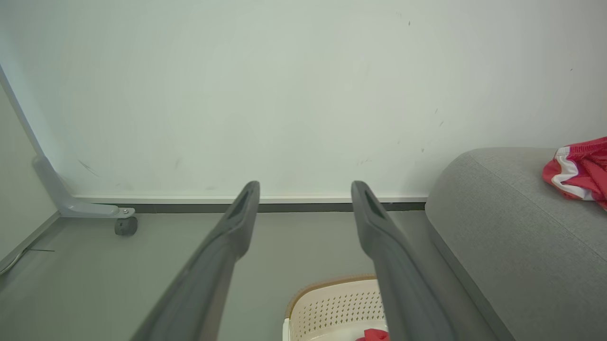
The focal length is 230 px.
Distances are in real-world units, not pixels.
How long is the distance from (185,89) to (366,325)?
2.319ft

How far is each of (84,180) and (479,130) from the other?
3.969 ft

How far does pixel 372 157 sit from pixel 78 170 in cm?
87.6

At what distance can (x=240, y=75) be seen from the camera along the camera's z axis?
55.1cm

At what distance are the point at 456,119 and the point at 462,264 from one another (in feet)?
1.36

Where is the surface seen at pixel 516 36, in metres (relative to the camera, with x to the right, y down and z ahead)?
(0.546, -0.376, 0.558)

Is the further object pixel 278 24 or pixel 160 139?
pixel 160 139

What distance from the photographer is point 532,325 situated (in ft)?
1.24

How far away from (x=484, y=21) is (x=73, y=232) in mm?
1257

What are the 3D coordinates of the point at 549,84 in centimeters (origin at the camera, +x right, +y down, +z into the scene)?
(72.4, -28.8, 63.5)

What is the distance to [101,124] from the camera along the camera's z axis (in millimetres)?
572

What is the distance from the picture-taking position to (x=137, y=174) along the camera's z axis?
658 mm

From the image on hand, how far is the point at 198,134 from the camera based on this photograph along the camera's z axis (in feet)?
2.03

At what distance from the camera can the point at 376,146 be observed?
693mm

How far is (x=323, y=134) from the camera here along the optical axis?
2.153ft

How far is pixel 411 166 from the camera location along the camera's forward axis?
2.449 feet

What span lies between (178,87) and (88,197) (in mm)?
461

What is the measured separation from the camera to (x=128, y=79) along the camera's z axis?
52.6cm

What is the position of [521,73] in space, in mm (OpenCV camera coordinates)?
(608, -305, 613)

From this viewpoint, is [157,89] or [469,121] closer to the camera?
[157,89]
